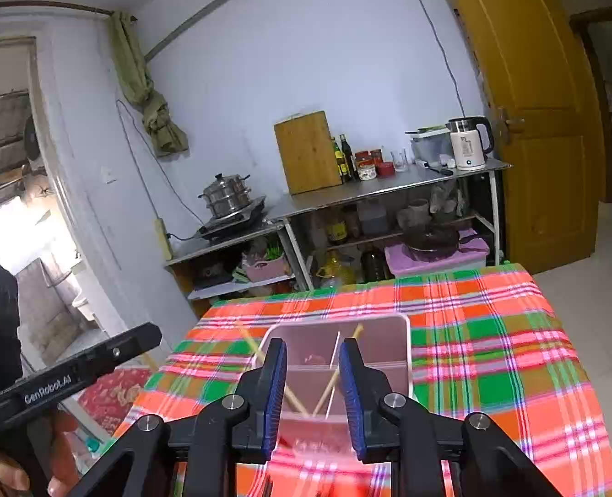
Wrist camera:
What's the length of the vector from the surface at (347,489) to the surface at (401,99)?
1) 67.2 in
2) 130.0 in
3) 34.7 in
1) 67.2 in
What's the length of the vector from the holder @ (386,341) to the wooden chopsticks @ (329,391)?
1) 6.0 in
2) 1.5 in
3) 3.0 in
3) 3.0 in
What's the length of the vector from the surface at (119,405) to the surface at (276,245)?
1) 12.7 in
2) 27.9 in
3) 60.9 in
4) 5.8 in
3) 60.9 in
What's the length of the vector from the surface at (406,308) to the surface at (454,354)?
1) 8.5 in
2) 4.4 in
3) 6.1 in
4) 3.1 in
3) 6.1 in
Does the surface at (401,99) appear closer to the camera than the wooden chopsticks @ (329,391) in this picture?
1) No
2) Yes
1) No
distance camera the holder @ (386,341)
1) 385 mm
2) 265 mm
2) 265 mm
